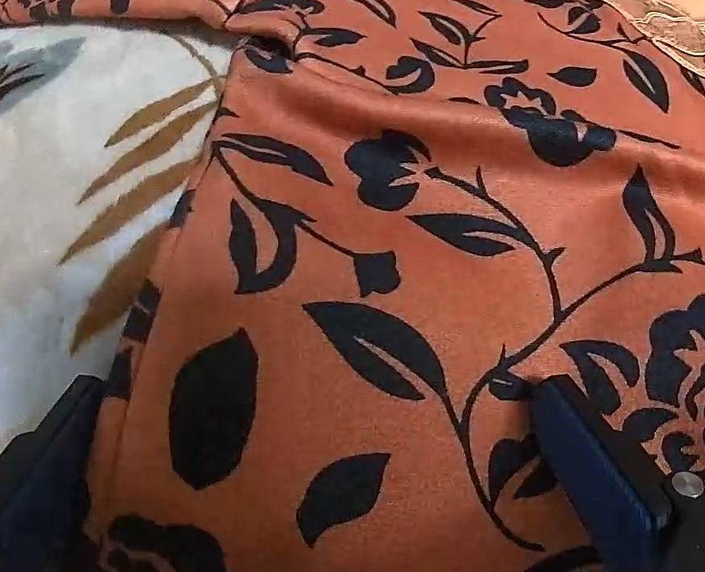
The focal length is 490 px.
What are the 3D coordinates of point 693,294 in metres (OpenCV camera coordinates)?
(0.092, 0.005, 0.109)

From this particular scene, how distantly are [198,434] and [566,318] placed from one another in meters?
0.088

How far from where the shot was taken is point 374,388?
0.103 meters

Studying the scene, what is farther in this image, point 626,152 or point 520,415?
point 626,152

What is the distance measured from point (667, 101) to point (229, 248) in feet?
0.596

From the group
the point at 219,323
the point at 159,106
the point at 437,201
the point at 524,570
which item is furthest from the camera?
the point at 159,106

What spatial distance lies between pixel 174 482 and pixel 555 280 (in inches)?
3.88

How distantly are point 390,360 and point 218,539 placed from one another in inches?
2.06

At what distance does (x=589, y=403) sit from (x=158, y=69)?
0.174 m

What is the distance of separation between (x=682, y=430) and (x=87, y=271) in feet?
0.510

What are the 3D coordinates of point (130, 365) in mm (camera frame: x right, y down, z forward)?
(-48, 18, 98)

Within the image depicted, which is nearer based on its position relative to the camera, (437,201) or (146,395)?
(146,395)

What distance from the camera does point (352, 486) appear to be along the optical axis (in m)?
0.093

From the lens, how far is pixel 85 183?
130 millimetres

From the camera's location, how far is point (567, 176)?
0.407 feet

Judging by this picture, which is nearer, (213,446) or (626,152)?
(213,446)

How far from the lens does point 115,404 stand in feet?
0.306

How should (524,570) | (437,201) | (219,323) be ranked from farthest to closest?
(437,201) → (219,323) → (524,570)

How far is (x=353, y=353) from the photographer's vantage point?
4.16 inches

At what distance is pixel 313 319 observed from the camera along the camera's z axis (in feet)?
0.356

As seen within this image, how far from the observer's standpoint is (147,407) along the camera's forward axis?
0.309 feet

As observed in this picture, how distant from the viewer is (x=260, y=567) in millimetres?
83

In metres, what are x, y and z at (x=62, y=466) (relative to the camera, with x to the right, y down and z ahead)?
(-0.055, 0.037, 0.079)
